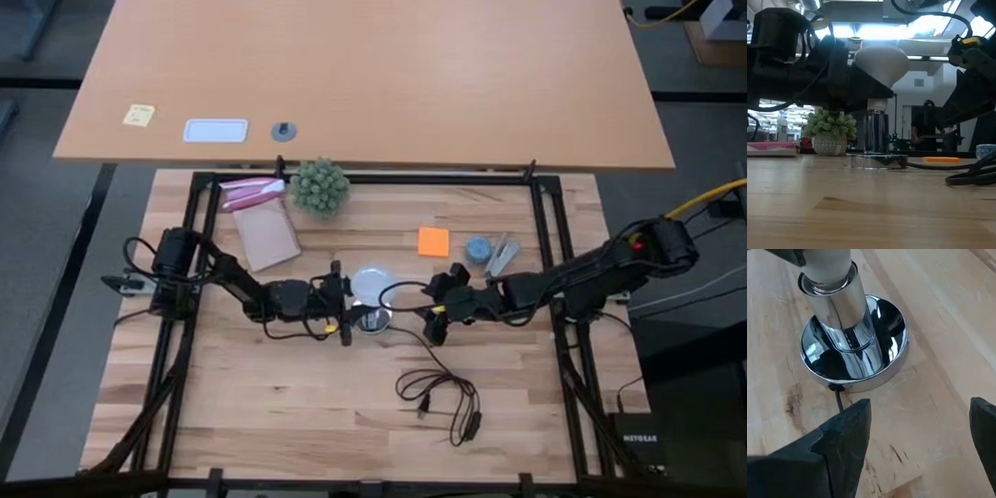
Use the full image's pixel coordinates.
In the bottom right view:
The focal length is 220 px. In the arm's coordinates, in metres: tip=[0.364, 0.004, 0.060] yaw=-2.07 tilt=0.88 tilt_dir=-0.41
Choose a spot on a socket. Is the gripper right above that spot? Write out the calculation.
Socket: pixel (852, 336)
Going straight down, the gripper lands at: (923, 442)
Error right in the image ≈ -0.051 m
Error up in the image ≈ 0.075 m
Image right, in the arm's axes = (cos(yaw), sin(yaw)) = (cos(-2.07), sin(-2.07)) = (-0.479, -0.878)
Image up, in the arm's axes = (-sin(yaw), cos(yaw)) = (0.878, -0.479)
Move = error right × image right + error up × image up = -0.051 × (-0.479, -0.878) + 0.075 × (0.878, -0.479) = (0.090, 0.009) m
Target = tip + move = (0.364, 0.004) + (0.090, 0.009) = (0.454, 0.013) m
Distance to move = √(0.090² + 0.009²) = 0.090 m
Lined up (within 0.02 m)? 0.090 ≥ 0.02, so no
